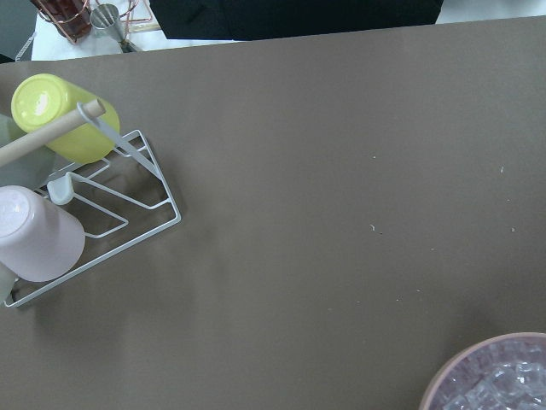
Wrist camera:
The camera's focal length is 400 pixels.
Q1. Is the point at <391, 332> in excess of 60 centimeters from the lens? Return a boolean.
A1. False

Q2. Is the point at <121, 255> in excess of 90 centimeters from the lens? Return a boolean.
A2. False

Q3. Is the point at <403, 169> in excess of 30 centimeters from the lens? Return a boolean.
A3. True

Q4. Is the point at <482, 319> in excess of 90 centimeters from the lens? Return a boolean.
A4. False

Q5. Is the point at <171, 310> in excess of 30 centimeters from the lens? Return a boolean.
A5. True

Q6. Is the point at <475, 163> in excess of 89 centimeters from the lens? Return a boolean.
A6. False

